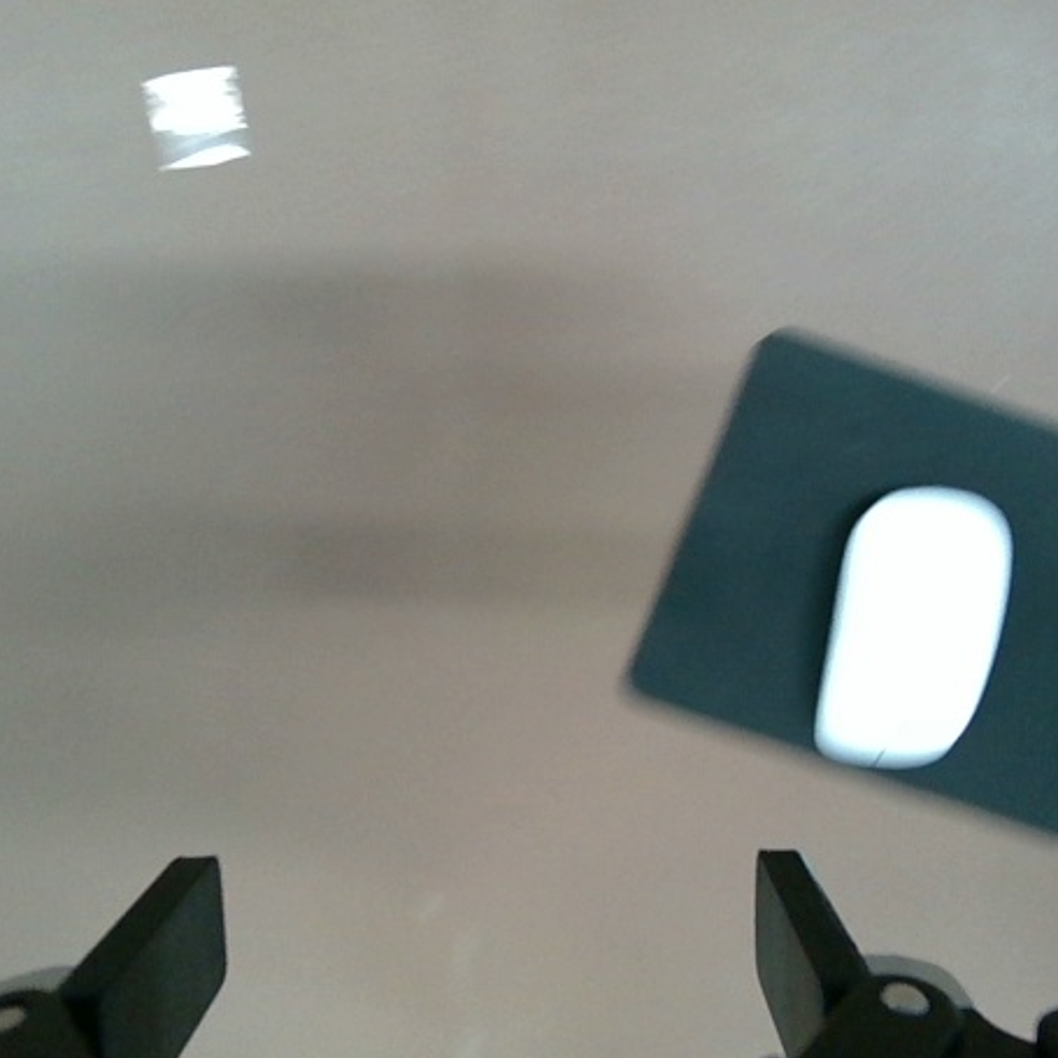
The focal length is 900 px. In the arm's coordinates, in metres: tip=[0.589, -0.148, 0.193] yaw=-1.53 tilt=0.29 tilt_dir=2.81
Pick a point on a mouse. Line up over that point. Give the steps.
Mouse: at (928, 554)
Spot straight below the gripper: (578, 510)
Error right in the image ≈ 0.127 m
Error up in the image ≈ -0.007 m
Image right, in the arm's axes = (cos(yaw), sin(yaw)) = (cos(-1.53), sin(-1.53)) = (0.041, -0.999)
Image up, in the arm's axes = (-sin(yaw), cos(yaw)) = (0.999, 0.041)
Move = error right × image right + error up × image up = 0.127 × (0.041, -0.999) + (-0.007) × (0.999, 0.041) = (-0.002, -0.127) m
Target = tip + move = (0.589, -0.148) + (-0.002, -0.127) = (0.587, -0.275) m
Length of the move = √((-0.002)² + (-0.127)²) = 0.127 m
Already lined up (within 0.02 m)? 0.127 ≥ 0.02, so no
